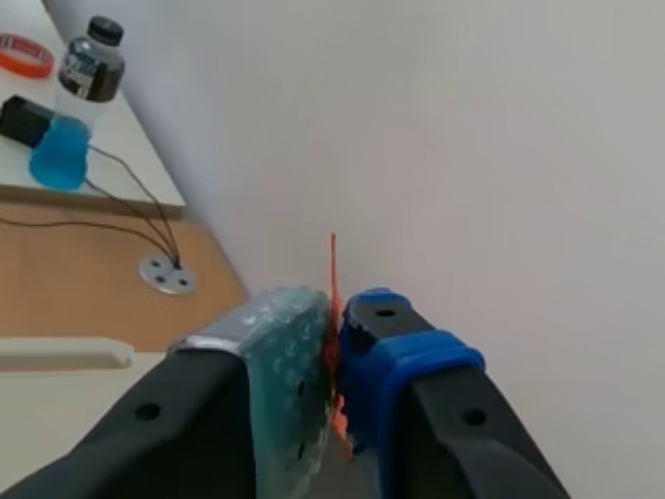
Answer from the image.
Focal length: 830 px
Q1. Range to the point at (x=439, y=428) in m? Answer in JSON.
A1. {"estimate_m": 0.088}

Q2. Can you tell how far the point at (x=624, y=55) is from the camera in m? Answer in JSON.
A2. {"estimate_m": 0.691}

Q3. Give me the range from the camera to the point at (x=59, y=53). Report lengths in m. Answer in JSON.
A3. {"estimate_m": 1.385}

